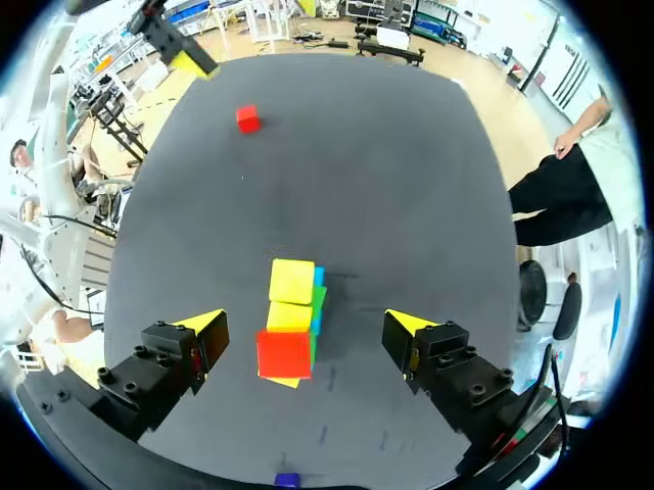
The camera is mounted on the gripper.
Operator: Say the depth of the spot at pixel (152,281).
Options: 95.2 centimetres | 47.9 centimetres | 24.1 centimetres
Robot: 24.1 centimetres
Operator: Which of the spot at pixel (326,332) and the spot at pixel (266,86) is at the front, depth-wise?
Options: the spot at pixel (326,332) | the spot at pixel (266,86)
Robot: the spot at pixel (326,332)
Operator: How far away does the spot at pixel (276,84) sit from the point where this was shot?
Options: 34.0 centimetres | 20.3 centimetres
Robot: 34.0 centimetres
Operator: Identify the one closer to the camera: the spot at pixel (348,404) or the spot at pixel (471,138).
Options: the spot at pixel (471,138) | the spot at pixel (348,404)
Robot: the spot at pixel (348,404)
